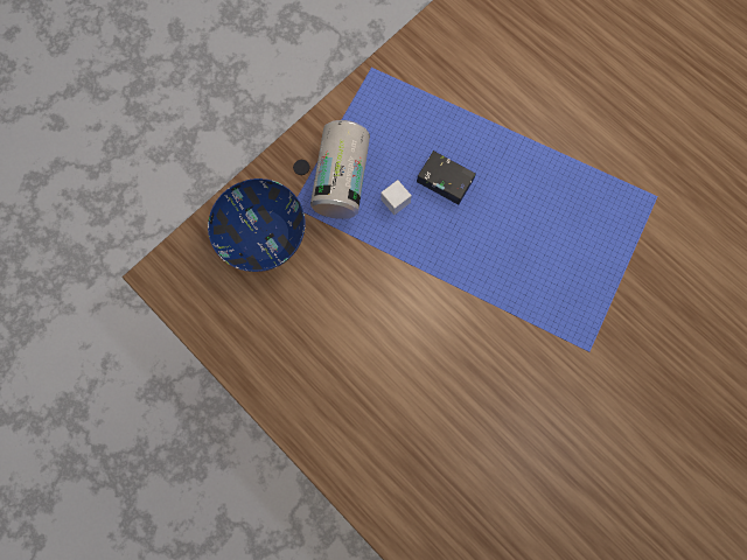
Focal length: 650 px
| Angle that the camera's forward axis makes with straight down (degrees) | 14 |
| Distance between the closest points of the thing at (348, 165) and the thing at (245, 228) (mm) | 13 |
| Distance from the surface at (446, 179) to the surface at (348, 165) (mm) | 140 |
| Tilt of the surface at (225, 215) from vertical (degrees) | 33 |
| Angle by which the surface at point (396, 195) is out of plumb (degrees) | 90 |
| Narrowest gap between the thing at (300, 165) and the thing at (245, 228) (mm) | 52 |
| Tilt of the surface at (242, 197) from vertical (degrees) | 32 |
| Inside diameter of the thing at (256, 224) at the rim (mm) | 127 |
